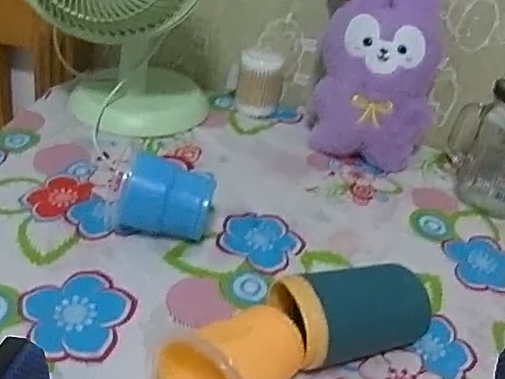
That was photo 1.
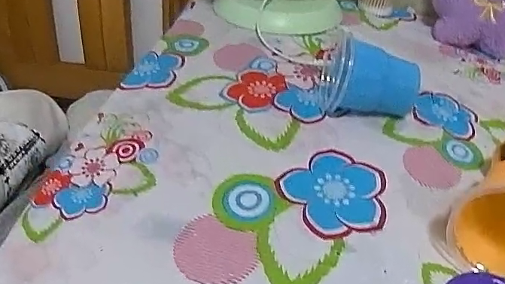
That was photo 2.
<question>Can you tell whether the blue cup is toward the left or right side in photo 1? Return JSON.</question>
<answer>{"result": "left"}</answer>
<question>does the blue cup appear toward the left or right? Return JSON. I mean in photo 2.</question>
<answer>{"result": "right"}</answer>
